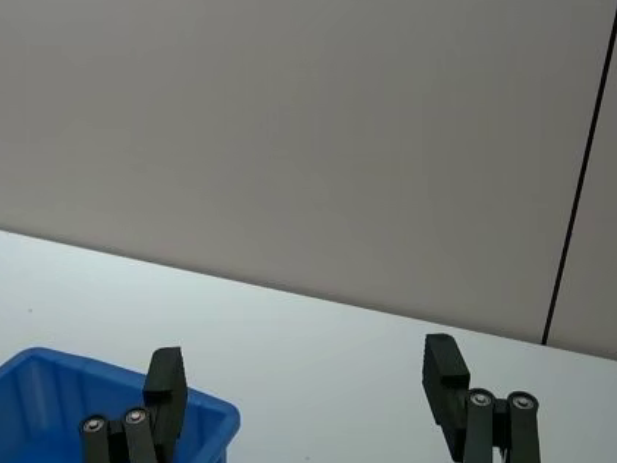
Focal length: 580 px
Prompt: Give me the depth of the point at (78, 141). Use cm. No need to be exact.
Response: 67

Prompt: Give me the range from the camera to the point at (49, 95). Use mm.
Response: 655

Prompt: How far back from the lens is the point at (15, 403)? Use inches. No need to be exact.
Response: 16

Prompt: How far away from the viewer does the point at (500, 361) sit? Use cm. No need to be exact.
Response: 54

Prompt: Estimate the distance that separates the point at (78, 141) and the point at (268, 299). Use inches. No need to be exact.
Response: 12

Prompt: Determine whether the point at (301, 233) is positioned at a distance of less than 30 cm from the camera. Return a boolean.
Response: False

